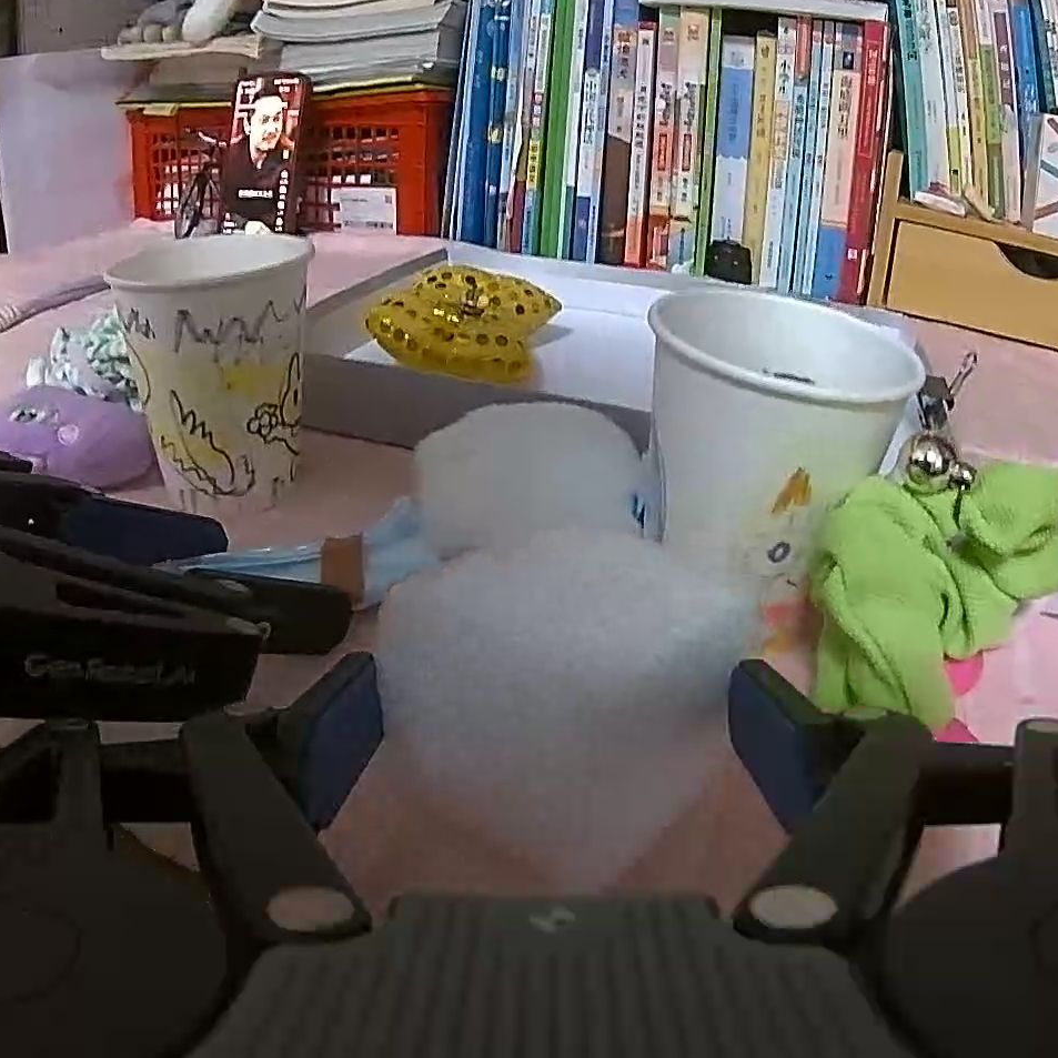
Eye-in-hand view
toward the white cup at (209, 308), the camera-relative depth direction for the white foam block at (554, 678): farther
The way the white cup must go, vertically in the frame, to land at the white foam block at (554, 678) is down.
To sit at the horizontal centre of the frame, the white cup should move right.
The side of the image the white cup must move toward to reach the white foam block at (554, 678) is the right.
